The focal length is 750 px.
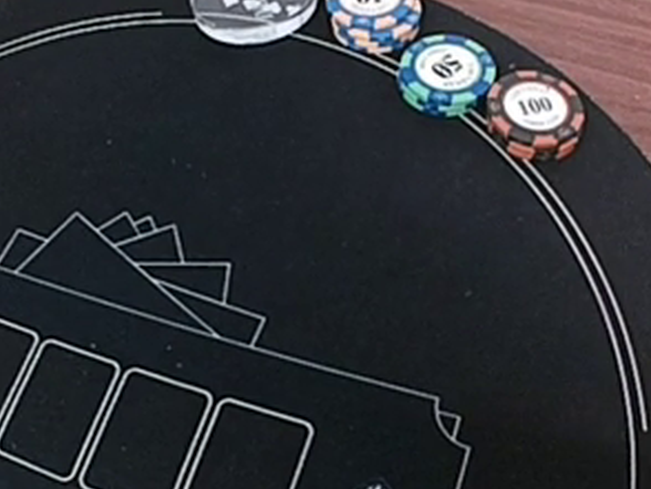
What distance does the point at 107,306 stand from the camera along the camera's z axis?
0.874 feet

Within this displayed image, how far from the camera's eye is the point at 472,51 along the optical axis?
1.012 feet

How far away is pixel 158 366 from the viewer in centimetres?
25.3

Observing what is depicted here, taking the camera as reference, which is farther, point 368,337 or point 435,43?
point 435,43

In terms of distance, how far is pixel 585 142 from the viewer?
292 millimetres

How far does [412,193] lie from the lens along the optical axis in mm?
284

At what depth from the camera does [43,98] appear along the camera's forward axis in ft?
1.06

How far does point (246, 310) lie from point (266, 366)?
2.3cm

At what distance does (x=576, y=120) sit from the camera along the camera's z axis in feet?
0.94

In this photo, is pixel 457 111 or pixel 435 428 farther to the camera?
pixel 457 111

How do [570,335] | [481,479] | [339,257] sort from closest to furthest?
[481,479]
[570,335]
[339,257]

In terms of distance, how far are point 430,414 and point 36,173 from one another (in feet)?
0.62

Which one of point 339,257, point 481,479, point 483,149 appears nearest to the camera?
point 481,479

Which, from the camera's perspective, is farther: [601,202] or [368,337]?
[601,202]

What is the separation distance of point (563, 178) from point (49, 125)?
21.9 centimetres

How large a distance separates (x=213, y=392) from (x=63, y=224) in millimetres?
96

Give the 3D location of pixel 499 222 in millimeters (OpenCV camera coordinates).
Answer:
(65, -8, 275)

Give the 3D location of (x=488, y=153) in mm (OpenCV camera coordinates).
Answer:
(64, -36, 292)

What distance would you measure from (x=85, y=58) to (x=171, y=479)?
204mm

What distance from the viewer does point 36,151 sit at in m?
0.31

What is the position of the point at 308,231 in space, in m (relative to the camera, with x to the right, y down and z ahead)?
(-0.006, -0.005, 0.278)

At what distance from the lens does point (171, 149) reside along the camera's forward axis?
0.30 metres

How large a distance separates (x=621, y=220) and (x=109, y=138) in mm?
211
